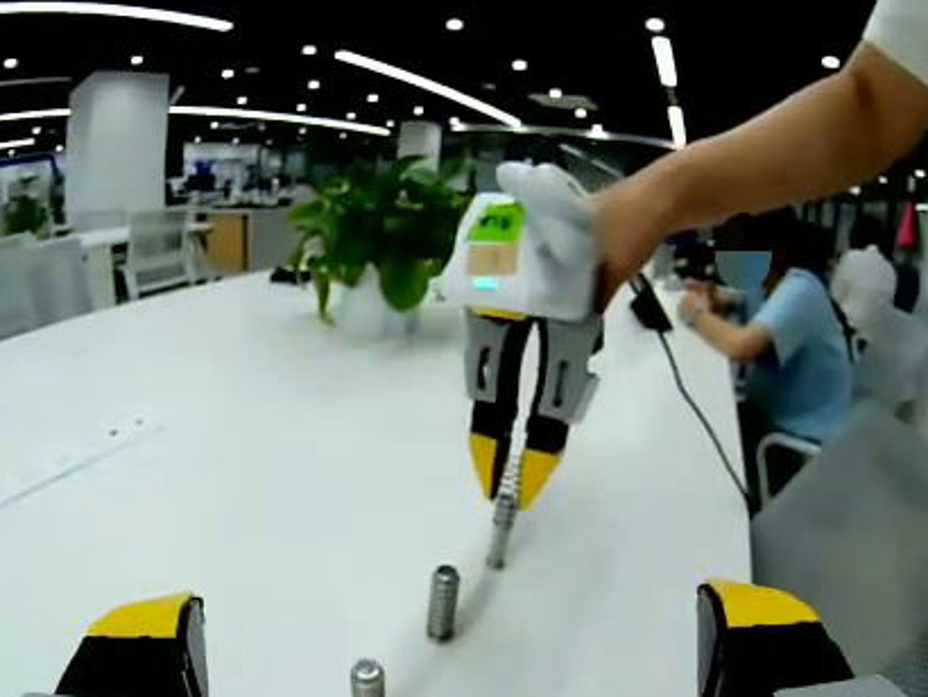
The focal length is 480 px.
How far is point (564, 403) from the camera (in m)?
0.275
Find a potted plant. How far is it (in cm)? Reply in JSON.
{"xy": [374, 231], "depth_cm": 69.0}
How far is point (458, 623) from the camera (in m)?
0.278
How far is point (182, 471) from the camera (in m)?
0.396
